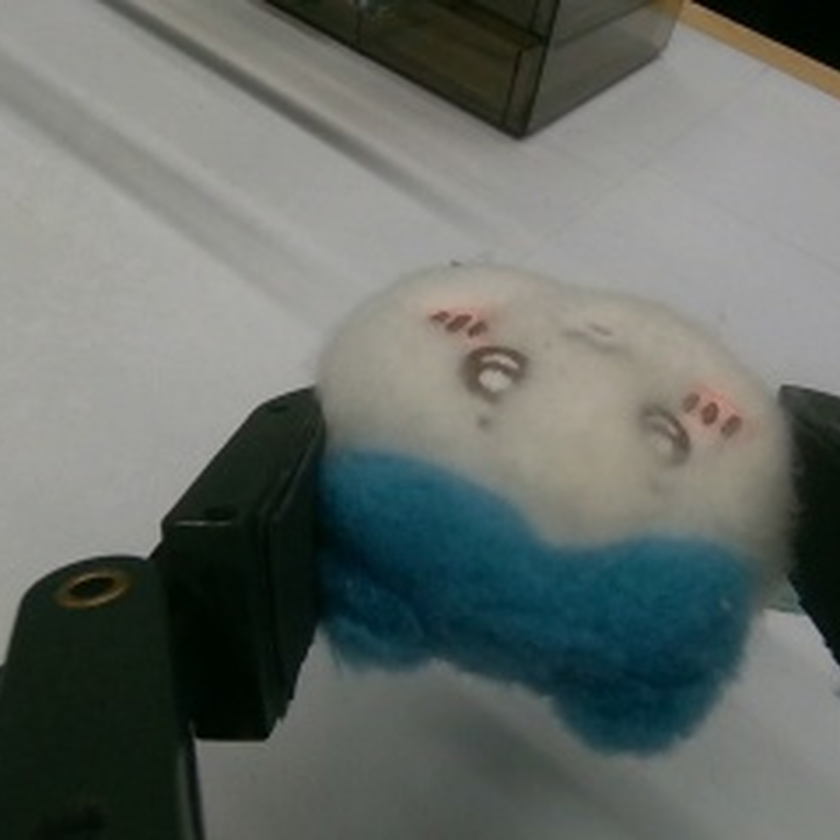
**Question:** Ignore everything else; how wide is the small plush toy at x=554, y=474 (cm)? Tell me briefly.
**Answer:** The width of the small plush toy at x=554, y=474 is 5.6 cm.

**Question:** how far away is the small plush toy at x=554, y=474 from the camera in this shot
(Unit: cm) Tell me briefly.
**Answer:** The small plush toy at x=554, y=474 is at a depth of 7.7 cm.

